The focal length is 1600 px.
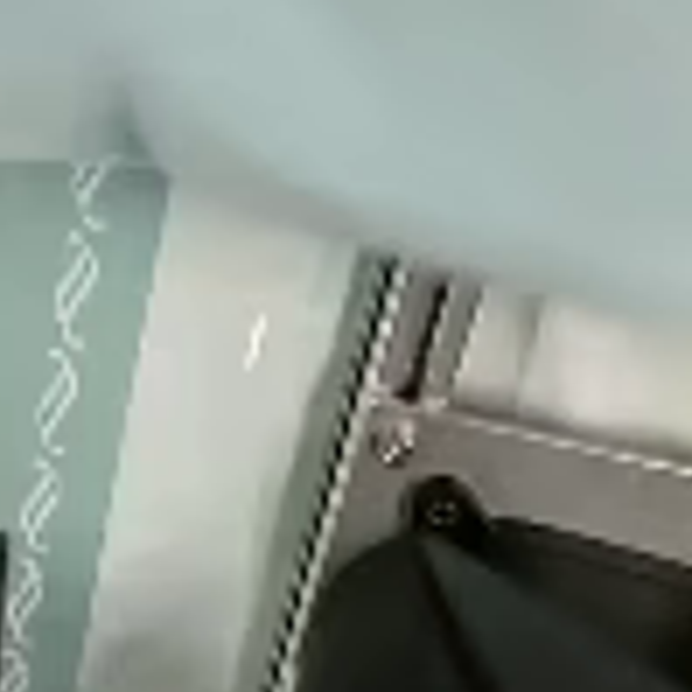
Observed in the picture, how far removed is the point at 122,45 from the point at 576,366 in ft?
0.496

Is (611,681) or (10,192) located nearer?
(611,681)

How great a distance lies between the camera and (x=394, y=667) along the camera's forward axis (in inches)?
17.01

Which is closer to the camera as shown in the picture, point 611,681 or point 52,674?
point 611,681

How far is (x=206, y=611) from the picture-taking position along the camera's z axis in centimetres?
47.2

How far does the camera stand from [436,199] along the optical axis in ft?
1.260

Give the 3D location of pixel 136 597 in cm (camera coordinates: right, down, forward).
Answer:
(-6.1, 7.3, 46.7)

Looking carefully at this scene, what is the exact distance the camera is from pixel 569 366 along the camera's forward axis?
435mm

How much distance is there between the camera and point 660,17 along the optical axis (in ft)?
1.209

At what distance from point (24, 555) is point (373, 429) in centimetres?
10.8

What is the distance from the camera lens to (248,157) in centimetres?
37.9

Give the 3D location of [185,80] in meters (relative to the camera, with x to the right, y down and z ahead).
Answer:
(-0.037, -0.062, 0.369)

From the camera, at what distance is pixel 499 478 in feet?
1.483

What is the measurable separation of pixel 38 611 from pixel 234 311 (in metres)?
0.117

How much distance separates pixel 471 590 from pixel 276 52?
21.2cm

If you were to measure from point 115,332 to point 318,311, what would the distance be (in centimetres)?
5.4

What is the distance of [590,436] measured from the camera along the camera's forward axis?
44.5 cm

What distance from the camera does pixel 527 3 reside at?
0.368m

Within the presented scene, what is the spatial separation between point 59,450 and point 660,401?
0.164 m

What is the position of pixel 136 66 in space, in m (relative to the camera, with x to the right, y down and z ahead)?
(-0.049, -0.066, 0.370)

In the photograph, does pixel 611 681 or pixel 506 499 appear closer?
pixel 611 681
